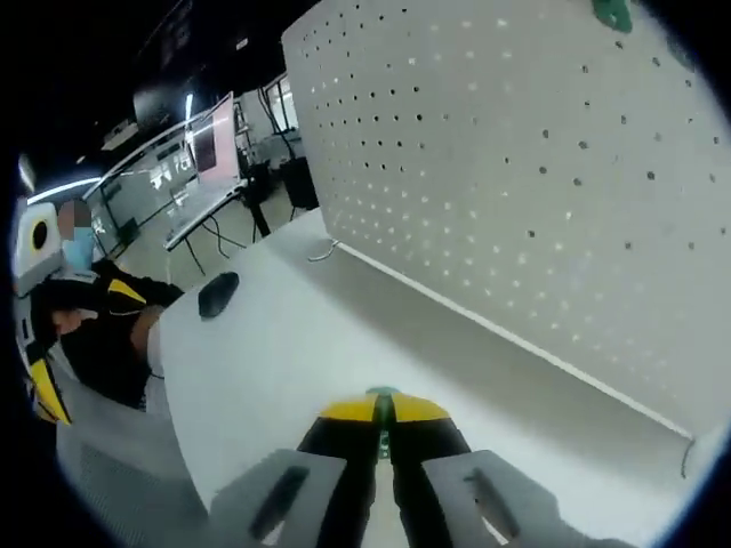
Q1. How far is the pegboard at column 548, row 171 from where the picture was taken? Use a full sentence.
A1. The pegboard at column 548, row 171 sits 12.1 centimetres from the camera.

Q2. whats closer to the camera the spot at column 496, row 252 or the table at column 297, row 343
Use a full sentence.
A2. Of the table at column 297, row 343 and the spot at column 496, row 252, the one nearer the lens is the spot at column 496, row 252.

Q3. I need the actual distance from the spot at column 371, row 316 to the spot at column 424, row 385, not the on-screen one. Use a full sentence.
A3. The real-world distance between the spot at column 371, row 316 and the spot at column 424, row 385 is approximately 10.7 centimetres.

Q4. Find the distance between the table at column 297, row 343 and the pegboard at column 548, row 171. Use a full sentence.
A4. A string stretched from the table at column 297, row 343 to the pegboard at column 548, row 171 would measure 30.1 centimetres.

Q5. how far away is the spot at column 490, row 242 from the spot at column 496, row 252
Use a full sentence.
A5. Measured in 3D, the distance from the spot at column 496, row 252 to the spot at column 490, row 242 is 1.1 centimetres.

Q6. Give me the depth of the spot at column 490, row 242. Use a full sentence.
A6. The picture puts the spot at column 490, row 242 at a depth of 19.3 centimetres.

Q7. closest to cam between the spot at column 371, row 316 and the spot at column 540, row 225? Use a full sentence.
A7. Depth-wise, of the spot at column 371, row 316 and the spot at column 540, row 225, the nearer is the spot at column 540, row 225.

